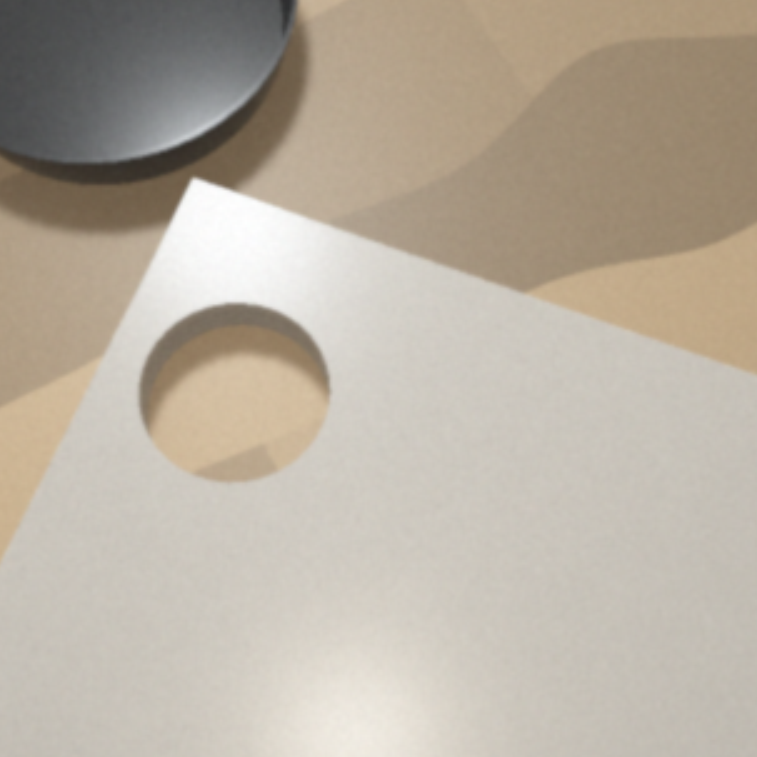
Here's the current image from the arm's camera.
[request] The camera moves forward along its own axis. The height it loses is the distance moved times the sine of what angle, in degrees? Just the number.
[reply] 68
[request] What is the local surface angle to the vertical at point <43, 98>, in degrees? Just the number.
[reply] 90
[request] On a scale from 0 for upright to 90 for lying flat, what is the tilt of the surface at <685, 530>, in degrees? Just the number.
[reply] 90
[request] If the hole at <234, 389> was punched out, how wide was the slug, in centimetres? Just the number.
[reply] 4
